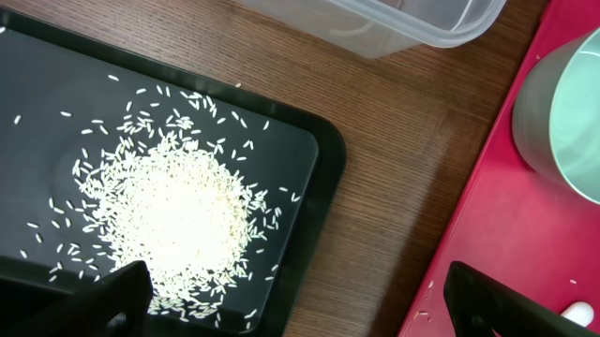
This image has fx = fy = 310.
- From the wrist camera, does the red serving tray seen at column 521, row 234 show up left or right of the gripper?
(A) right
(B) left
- A
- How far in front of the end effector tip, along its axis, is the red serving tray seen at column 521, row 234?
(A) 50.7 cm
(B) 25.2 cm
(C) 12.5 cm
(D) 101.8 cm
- C
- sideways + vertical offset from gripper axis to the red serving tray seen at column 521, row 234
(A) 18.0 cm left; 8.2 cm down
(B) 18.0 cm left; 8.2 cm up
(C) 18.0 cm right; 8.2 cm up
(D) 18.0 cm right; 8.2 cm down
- D
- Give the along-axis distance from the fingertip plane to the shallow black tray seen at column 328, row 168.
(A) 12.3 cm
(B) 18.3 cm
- A
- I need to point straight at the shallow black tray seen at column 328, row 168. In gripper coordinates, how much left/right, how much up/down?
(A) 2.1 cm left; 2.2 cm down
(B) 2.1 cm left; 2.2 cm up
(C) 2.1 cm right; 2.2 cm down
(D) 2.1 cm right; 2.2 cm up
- C
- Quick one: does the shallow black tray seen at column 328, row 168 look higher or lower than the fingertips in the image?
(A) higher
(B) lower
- A
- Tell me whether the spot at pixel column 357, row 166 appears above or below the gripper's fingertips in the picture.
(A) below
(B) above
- B
